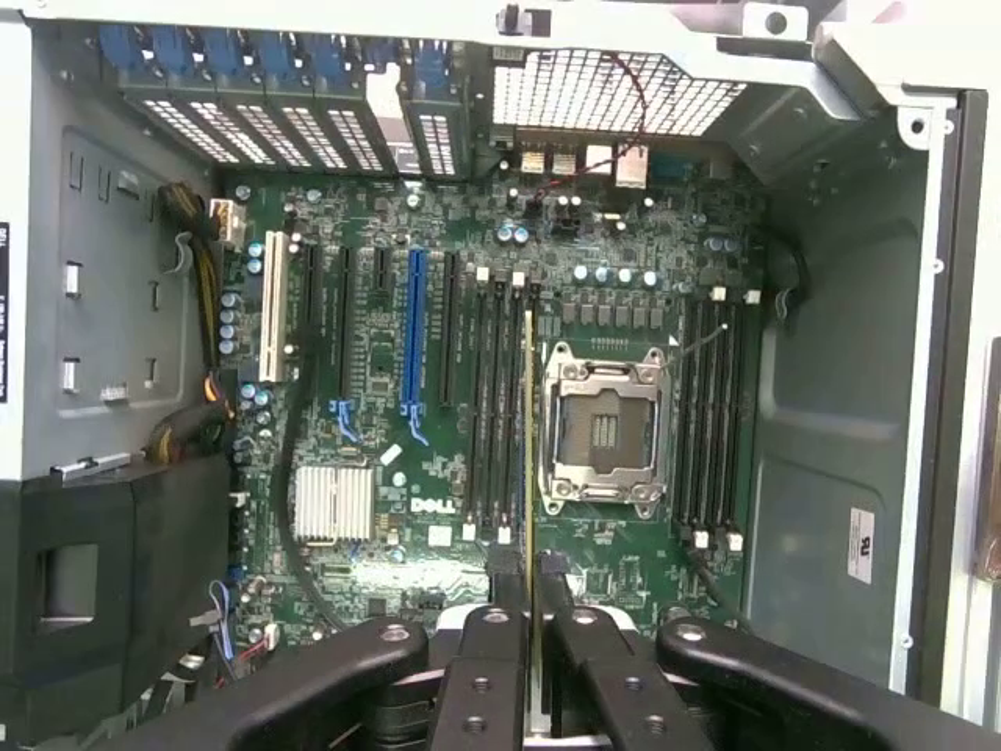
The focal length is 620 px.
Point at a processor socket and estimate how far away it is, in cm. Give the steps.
Position in the image: (602, 452)
Edges: (602, 503), (606, 362)
Apparent size = √((606 - 602)² + (503 - 362)²) = 141 px
True size ≈ 8.4 cm
Depth = focal length × true size / apparent size = 620 × 8.4 / 141 = 36.9 cm
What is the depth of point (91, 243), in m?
0.256
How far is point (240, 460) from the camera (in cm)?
36.0
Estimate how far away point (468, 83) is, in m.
0.263
